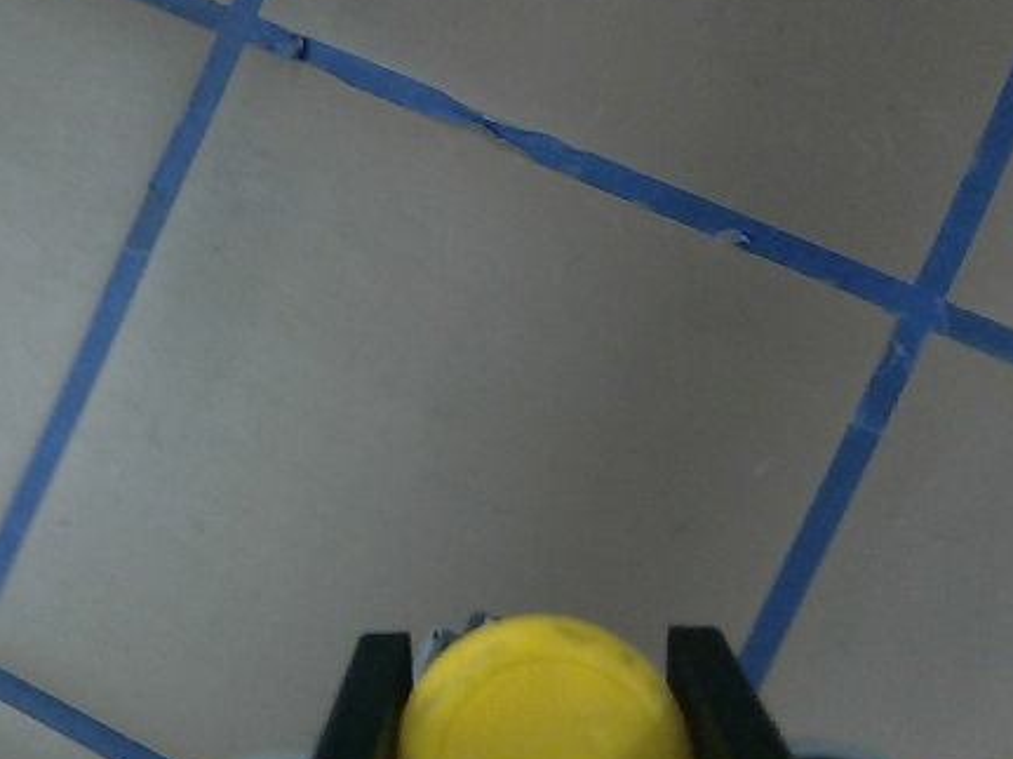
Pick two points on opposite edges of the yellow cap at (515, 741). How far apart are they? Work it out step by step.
Actual span ≈ 3.7 cm
Endpoints: (400, 741), (687, 741)
Span in pixels = 687 - 400 = 287 px
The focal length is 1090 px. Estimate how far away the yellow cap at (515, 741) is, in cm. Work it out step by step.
Depth = focal length × actual span / span in pixels = 1090 × 3.7 / 287 = 14.1 cm
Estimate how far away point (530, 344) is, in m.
0.35
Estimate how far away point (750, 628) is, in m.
0.34
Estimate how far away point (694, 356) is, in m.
0.34
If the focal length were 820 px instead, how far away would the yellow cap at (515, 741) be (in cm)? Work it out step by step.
Depth = focal length × actual span / span in pixels = 820 × 3.7 / 287 = 10.6 cm
